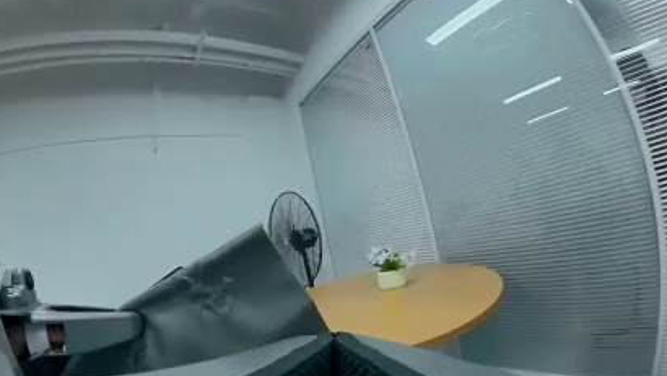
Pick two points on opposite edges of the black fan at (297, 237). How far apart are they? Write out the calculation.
Real size ≈ 70.5 cm
Edge pixels: (278, 197), (316, 274)
Size in the image = sqrt((316 - 278)^2 + (274 - 197)^2) = 86 px
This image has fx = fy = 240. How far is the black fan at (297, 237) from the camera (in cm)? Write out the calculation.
Depth = focal length * real size / size in the image = 240 * 70.5 / 86 = 196.7 cm
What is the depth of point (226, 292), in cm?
22.4
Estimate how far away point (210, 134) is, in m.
2.053
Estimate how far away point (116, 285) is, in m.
1.444
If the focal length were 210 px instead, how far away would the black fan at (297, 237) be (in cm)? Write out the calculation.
Depth = focal length * real size / size in the image = 210 * 70.5 / 86 = 172.2 cm
